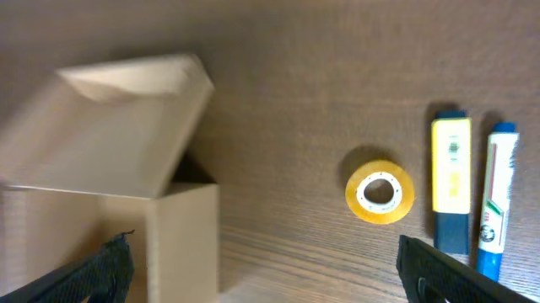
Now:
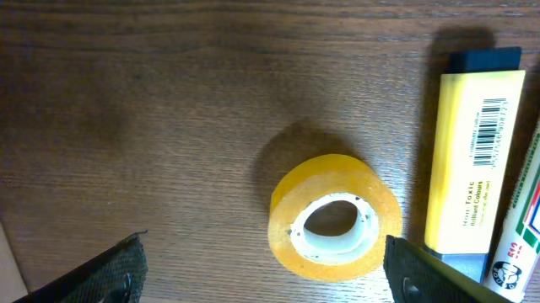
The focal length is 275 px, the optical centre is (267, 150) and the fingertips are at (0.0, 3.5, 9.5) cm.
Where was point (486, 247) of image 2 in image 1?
[466, 211]
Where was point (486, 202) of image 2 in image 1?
[459, 183]
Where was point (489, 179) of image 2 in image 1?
[459, 171]
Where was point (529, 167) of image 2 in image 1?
[487, 170]
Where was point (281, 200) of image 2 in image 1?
[351, 177]
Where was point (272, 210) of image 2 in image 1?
[347, 181]
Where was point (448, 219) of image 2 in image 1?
[441, 192]
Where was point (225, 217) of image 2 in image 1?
[323, 191]
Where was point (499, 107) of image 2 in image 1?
[456, 135]
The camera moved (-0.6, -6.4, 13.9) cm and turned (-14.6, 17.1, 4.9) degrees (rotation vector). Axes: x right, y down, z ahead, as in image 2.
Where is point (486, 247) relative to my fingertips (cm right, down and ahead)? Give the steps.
In image 1: (466, 211)
Lens distortion: small
Corrected for the turn = (466, 211) rotated by (14.6, -17.1, -4.9) degrees = (359, 125)
Shift in x = 359 - 486 = -127 px
Pixels from centre = 359 - 267 = 92 px
Depth = (focal length * move right - pixels from centre * move ahead) / shift = (275 * (-0.6) - 92 * 13.9) / (-127) = (-165 - 1278.8) / (-127) = -1443.8 / (-127) = 11.4 cm
Right of the camera ≈ 9.2 cm
Down from the camera ≈ 4.1 cm
Offset = (right, down, depth) - fingertips = (9.2, 4.1, 11.4) - (0.0, 3.5, 9.5) = (9.2, 0.6, 1.9) cm
Would closing now pinch that exact spot? no
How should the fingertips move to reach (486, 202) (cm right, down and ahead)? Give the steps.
In image 1: (459, 183)
Lens distortion: small
Corrected for the turn = (459, 183) rotated by (14.6, -17.1, -4.9) degrees = (355, 101)
Shift in x = 355 - 486 = -131 px
Pixels from centre = 355 - 267 = 88 px
Depth = (focal length * move right - pixels from centre * move ahead) / shift = (275 * (-0.6) - 88 * 13.9) / (-131) = (-165 - 1223.2) / (-131) = -1388.2 / (-131) = 10.6 cm
Right of the camera = (x - centre x) * depth / focal length = (486 - 267) * 10.6 / 275 = 8.4 cm
Down from the camera = (y - centre y) * depth / focal length = (202 - 150) * 10.6 / 275 = 2.0 cm
Offset = (right, down, depth) - fingertips = (8.4, 2.0, 10.6) - (0.0, 3.5, 9.5) = (8.4, -1.5, 1.1) cm
Would closing now pinch that exact spot? no
